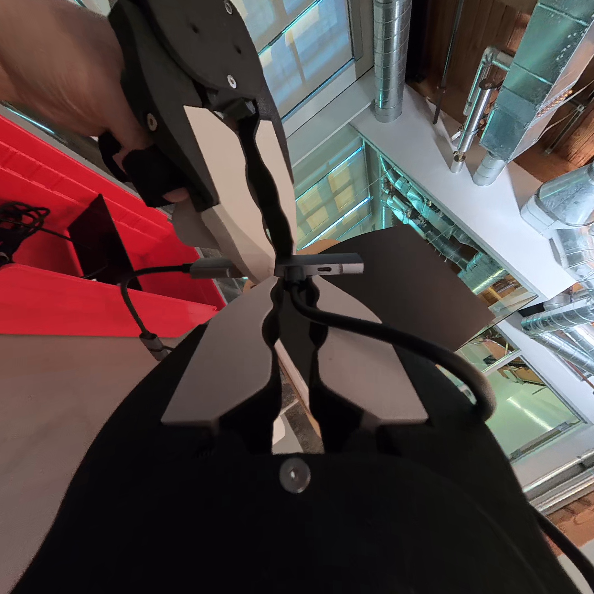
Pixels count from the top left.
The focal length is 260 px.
Do you think point (448, 405) or point (125, 589) is closer to the camera?
[1] point (125, 589)
[2] point (448, 405)
=> 1
Camera distance of point (532, 42)?
[1] 215.8 cm
[2] 149.3 cm
=> 2
Next: point (97, 282) or point (249, 139), which is closer to the camera?
[1] point (249, 139)
[2] point (97, 282)
=> 1
Give the depth of point (511, 90) relative to the camera.
[1] 176.3 cm
[2] 355.8 cm
=> 1
